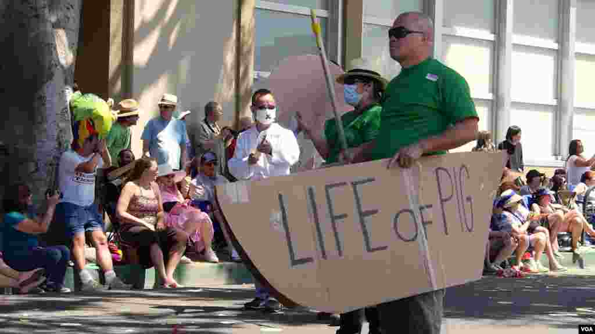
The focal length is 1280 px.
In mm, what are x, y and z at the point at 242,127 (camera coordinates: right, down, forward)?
(-731, -524, 16891)

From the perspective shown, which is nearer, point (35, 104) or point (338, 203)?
point (338, 203)

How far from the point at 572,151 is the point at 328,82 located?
1570 cm

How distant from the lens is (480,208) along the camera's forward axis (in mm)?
6566

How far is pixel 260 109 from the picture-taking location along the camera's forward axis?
11.5 meters

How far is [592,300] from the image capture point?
42.2 ft

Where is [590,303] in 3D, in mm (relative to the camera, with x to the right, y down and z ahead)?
(2831, 1324, 12406)

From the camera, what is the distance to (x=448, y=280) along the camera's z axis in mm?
6273

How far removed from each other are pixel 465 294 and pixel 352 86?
15.7ft

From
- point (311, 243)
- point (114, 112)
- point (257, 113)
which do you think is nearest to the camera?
point (311, 243)

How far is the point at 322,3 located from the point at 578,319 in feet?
32.9

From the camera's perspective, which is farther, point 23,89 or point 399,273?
point 23,89

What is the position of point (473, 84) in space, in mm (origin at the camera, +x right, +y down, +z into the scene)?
(3142, -1475, 22844)

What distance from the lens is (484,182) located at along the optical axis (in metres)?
6.60

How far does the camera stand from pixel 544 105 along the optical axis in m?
24.2

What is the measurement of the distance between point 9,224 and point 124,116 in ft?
11.2

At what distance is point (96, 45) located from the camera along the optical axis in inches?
648

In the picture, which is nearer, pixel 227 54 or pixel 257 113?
pixel 257 113

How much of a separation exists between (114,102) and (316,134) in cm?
827

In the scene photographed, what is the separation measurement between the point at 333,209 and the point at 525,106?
716 inches

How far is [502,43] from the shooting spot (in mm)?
23172

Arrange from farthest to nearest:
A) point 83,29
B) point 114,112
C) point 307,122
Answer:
point 83,29, point 114,112, point 307,122

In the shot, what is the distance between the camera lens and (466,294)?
12875 millimetres
